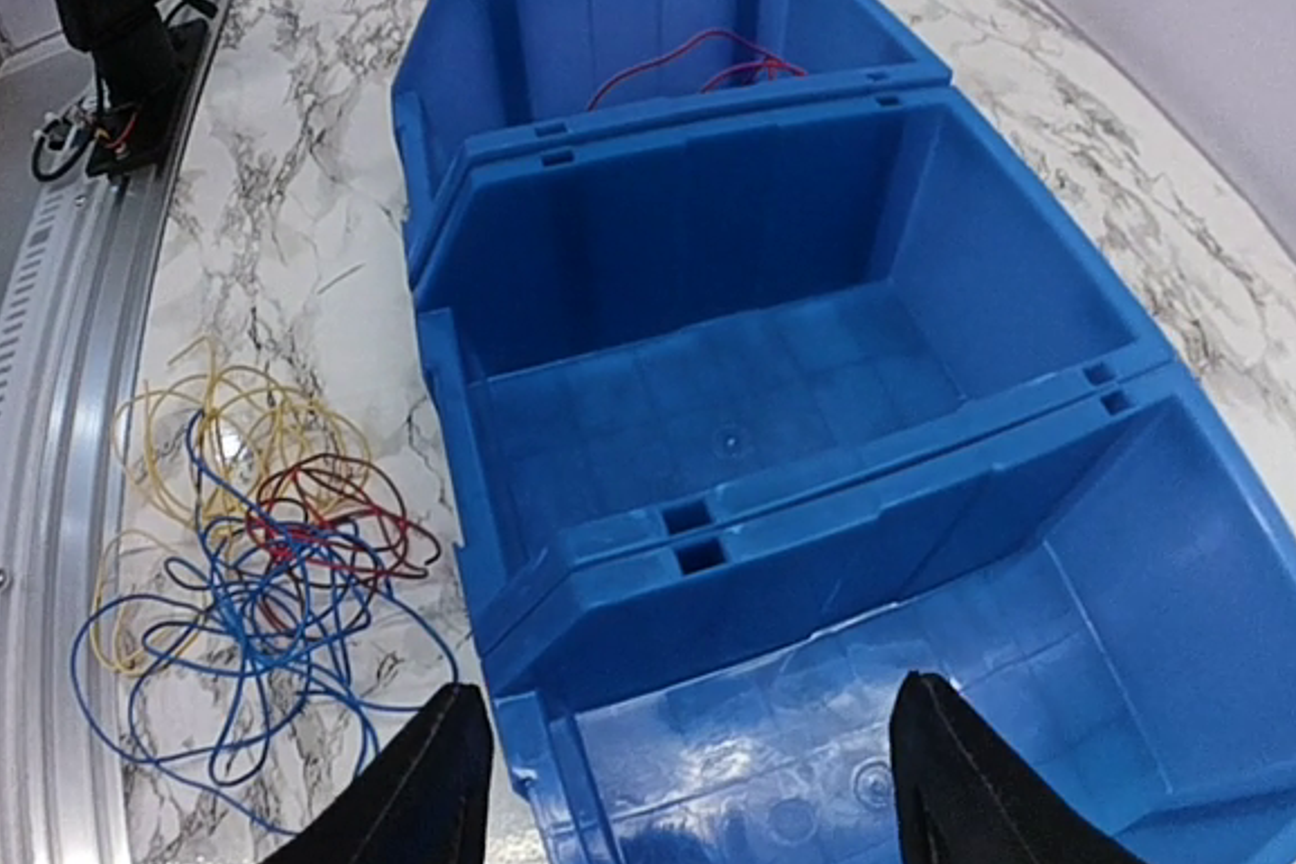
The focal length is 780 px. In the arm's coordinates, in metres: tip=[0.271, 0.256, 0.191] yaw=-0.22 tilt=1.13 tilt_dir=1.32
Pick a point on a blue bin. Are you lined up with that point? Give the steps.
Blue bin: pixel (1092, 566)
Spot straight below the gripper: (665, 804)
Offset right in the picture: about 0.166 m
Offset up in the picture: about 0.073 m
Picture right, in the arm's axes = (cos(yaw), sin(yaw)) = (cos(-0.22), sin(-0.22)) = (0.976, -0.218)
Picture up, in the arm's axes = (-sin(yaw), cos(yaw)) = (0.218, 0.976)
Move = offset right * picture right + offset up * picture up = 0.166 * (0.976, -0.218) + 0.073 * (0.218, 0.976) = (0.178, 0.035) m
Goal = tip + move = (0.271, 0.256) + (0.178, 0.035) = (0.449, 0.291) m
Distance to move = sqrt(0.178^2 + 0.035^2) = 0.181 m
Lined up (within 0.02 m)? 0.181 >= 0.02, so no
